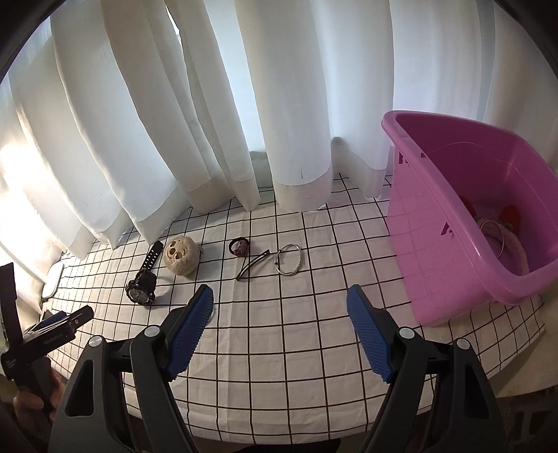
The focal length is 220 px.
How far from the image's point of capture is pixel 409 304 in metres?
0.253

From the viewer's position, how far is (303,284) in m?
0.304

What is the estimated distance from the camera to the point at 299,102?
0.752ft

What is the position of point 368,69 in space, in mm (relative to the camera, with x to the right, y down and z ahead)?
(120, -229, 206)

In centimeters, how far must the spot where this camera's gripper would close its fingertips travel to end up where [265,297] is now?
18.2

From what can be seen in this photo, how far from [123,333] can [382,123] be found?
527 mm

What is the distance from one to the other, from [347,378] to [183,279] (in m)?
0.300

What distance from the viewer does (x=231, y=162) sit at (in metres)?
0.332

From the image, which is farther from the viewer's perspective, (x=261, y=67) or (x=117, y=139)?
(x=117, y=139)

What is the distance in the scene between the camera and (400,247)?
0.901 feet

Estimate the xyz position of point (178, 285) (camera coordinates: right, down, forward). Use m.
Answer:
(-0.178, 0.083, 0.339)

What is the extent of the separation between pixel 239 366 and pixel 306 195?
0.922ft

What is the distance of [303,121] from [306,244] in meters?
0.188

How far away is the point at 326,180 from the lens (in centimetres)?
35.4

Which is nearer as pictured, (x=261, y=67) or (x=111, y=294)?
(x=261, y=67)

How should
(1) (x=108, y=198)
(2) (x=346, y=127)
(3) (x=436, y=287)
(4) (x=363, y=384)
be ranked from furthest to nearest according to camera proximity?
(1) (x=108, y=198)
(2) (x=346, y=127)
(4) (x=363, y=384)
(3) (x=436, y=287)

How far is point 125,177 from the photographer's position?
29.5cm

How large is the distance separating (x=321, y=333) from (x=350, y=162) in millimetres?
309

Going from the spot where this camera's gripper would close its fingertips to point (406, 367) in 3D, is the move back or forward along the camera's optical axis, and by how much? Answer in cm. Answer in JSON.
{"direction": "back", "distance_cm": 7.8}

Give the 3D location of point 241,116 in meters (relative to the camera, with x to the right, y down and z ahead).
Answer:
(-0.064, -0.202, 0.313)

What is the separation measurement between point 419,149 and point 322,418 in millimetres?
311

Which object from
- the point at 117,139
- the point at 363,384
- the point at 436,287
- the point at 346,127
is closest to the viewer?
the point at 436,287

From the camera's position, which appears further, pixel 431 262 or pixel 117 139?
pixel 117 139

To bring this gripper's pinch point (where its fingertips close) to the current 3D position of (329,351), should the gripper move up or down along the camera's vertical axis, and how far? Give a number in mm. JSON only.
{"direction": "down", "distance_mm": 108}

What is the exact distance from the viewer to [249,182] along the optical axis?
0.366 m

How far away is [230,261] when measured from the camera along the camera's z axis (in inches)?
13.80

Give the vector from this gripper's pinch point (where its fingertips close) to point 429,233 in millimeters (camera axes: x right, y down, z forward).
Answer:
(144, -40, 44)
